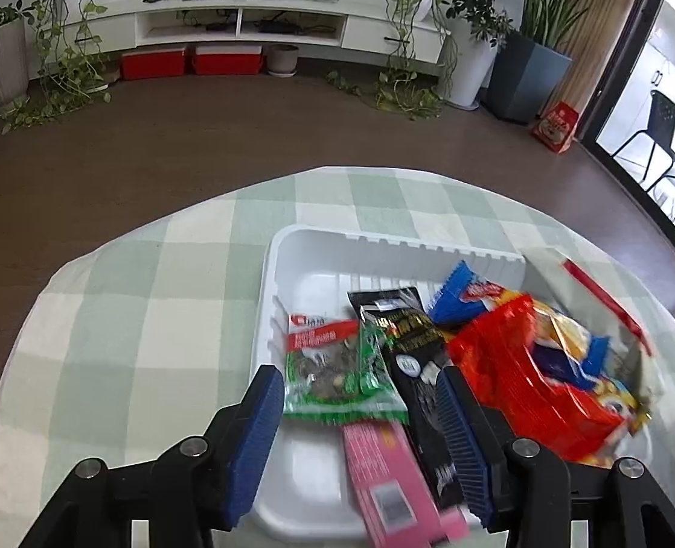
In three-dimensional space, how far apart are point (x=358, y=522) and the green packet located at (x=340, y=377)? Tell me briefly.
81 mm or so.
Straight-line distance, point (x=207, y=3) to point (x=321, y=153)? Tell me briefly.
~984 mm
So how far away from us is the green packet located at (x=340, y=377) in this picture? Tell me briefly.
203 mm from the camera.
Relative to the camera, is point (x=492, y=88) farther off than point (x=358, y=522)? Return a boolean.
True
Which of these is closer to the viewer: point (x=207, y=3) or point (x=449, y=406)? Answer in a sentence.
I'd say point (x=449, y=406).
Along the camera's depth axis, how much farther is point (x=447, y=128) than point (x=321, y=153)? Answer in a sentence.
Point (x=447, y=128) sits 390 mm further back.
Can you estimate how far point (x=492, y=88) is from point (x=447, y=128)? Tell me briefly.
Estimated: 615 mm.
